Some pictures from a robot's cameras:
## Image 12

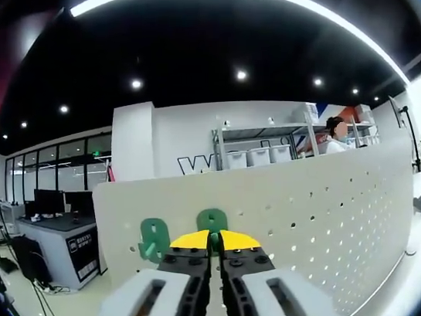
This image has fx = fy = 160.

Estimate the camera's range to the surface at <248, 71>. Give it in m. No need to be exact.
2.5
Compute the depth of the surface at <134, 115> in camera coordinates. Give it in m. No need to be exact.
2.4
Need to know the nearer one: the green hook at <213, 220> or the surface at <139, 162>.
green hook at <213, 220>
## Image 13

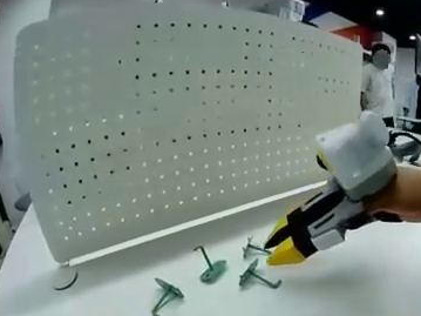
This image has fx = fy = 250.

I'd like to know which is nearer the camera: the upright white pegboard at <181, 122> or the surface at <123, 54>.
surface at <123, 54>
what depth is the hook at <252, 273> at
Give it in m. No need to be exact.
0.3
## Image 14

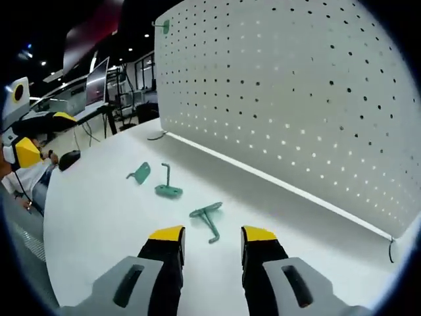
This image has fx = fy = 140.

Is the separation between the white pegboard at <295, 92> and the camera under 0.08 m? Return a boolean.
false
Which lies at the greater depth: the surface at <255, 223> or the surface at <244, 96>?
surface at <244, 96>
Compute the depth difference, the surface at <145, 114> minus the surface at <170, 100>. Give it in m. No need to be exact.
1.9
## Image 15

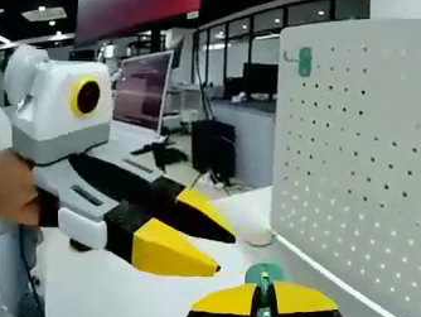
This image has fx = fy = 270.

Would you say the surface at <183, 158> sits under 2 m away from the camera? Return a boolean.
false
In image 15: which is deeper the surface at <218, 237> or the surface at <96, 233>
surface at <218, 237>
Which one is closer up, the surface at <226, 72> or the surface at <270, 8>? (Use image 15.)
surface at <270, 8>
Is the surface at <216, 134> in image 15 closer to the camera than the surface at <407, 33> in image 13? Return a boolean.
true
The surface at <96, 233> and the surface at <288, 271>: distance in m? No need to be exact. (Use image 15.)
0.3
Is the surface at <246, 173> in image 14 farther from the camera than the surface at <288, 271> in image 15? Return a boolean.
false
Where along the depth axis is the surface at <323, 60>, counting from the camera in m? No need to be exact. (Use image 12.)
2.2
